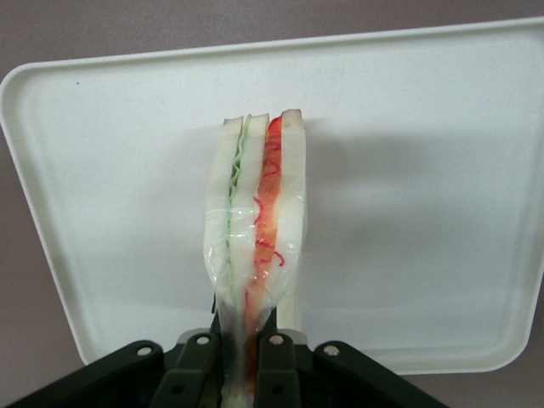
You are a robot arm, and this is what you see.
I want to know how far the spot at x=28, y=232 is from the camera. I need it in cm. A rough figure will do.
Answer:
Somewhere near 26 cm.
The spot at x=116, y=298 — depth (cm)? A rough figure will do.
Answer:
It's about 28 cm away.
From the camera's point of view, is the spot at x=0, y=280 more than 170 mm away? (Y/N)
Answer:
Y
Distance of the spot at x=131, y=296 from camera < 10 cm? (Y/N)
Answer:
N
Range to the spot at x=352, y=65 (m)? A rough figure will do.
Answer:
I'd estimate 0.21 m.
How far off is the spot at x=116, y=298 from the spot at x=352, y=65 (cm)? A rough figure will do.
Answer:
Approximately 26 cm.
